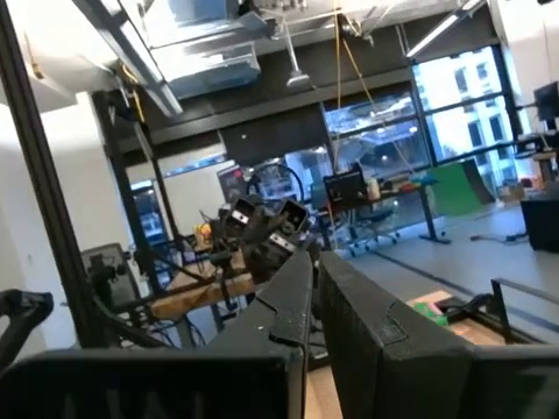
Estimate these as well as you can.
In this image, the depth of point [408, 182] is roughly 15 feet.
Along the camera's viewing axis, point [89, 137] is 12 feet out.
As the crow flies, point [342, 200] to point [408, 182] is 3 feet.
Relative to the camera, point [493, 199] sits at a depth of 16 feet.
